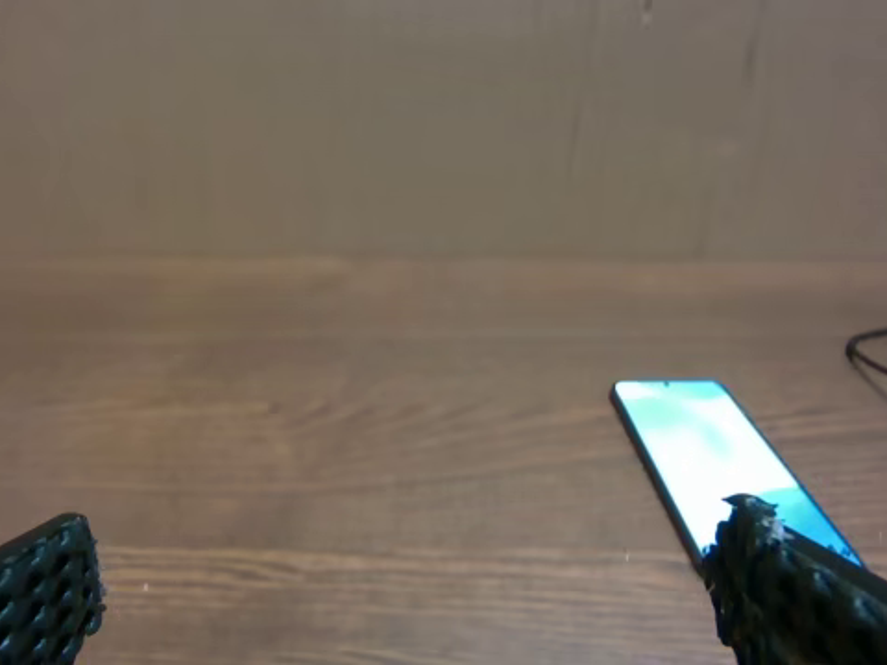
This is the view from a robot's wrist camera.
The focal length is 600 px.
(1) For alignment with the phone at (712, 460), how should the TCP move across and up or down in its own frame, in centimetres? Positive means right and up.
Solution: (18.6, -14.4)
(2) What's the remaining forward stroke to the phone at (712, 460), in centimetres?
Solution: 20.5
